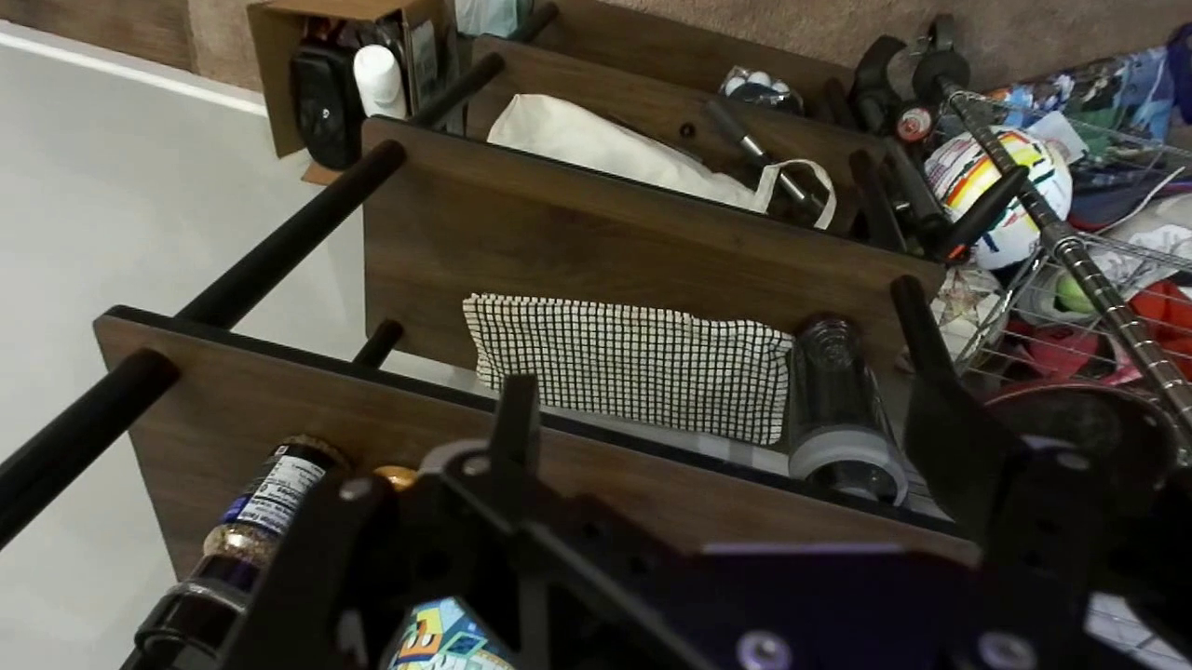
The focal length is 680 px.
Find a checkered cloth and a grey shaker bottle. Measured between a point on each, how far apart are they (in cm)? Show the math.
Checkered cloth: pixel (633, 362), depth ~ 82.2 cm
Grey shaker bottle: pixel (829, 408), depth ~ 66.0 cm
Difference across the image ~ 18.5 cm
Depth difference = 82.2 - 66.0 = 16.2 cm
Total distance = sqrt(difference across the image**2 + depth difference**2) = sqrt(18.5**2 + 16.2**2) = 24.6 cm
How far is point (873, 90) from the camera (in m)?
1.345
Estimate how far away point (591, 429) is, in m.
0.402
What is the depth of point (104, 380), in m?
0.403
